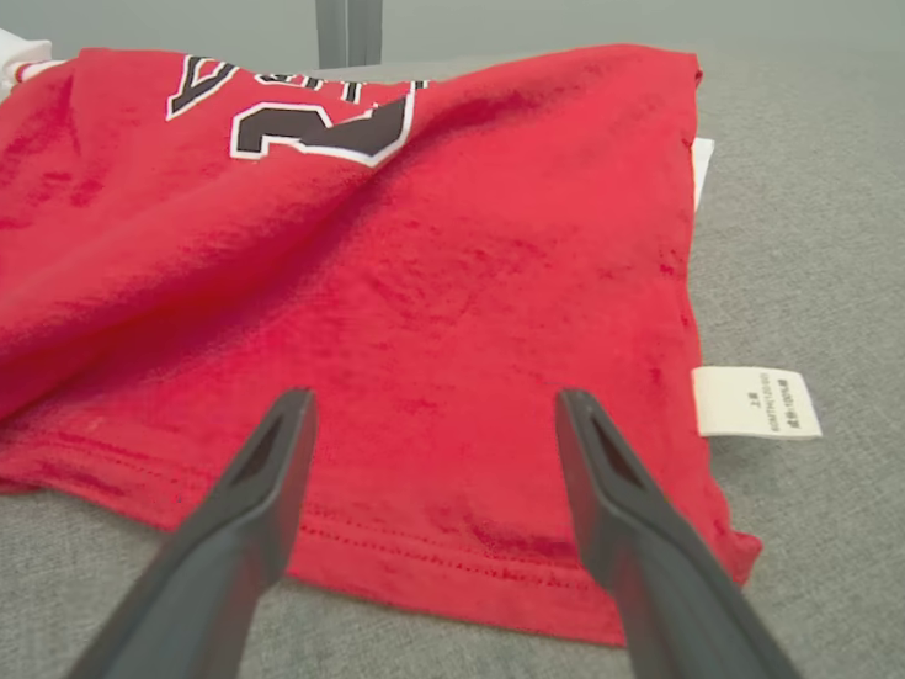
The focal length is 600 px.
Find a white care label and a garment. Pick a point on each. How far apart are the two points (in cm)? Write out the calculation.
White care label: at (754, 398), depth ≈ 17.4 cm
Garment: at (206, 250), depth ≈ 16.7 cm
Gap in the image plane ≈ 16.2 cm
Depth gap = 17.4 − 16.7 = 0.7 cm
Total distance = √(gap in the image plane² + depth gap²) = √(16.2² + 0.7²) = 16.2 cm
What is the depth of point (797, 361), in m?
0.22
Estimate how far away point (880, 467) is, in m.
0.19
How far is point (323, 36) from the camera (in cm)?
64.3
